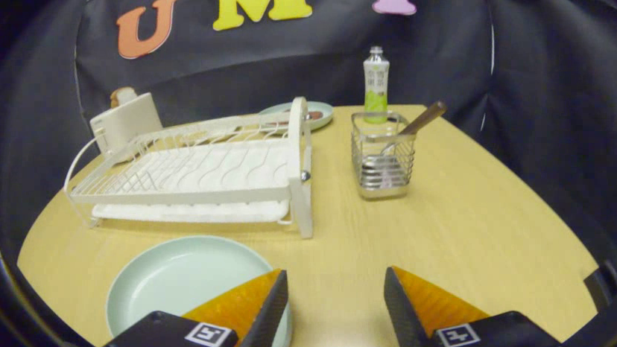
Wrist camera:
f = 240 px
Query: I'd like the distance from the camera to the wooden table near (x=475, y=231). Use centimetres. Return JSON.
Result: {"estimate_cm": 22.8}
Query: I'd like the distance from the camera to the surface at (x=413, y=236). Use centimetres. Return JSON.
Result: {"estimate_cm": 24.3}
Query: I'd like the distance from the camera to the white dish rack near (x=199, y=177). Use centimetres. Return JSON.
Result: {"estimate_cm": 39.4}
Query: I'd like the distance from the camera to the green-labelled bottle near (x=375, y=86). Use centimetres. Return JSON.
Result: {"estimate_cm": 49.1}
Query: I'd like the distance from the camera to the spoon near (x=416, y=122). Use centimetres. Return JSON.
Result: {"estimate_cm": 22.6}
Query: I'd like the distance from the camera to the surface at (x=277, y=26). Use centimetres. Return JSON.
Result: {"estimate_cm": 65.0}
